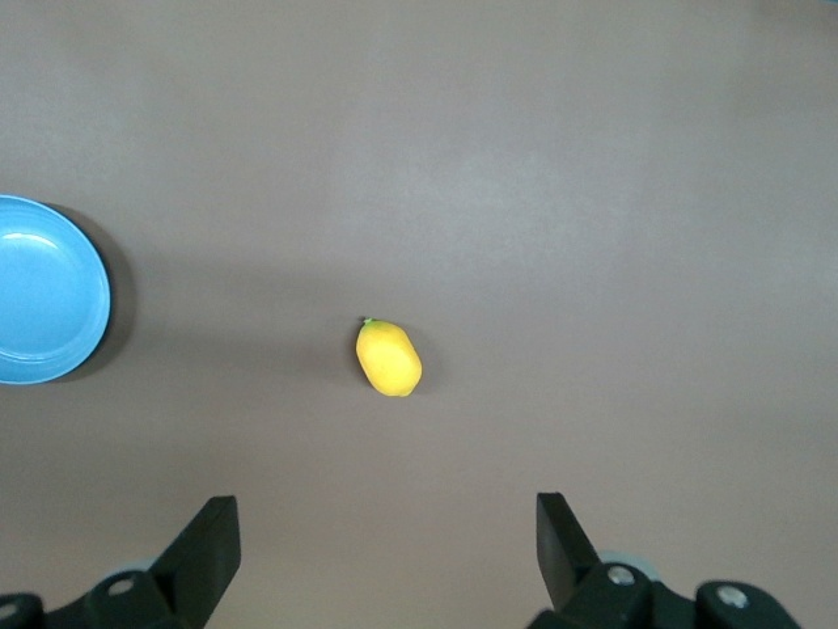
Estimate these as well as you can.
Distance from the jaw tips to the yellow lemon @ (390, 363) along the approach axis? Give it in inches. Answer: I'd say 14.2 in.
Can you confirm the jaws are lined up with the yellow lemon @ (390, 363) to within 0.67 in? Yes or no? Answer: no
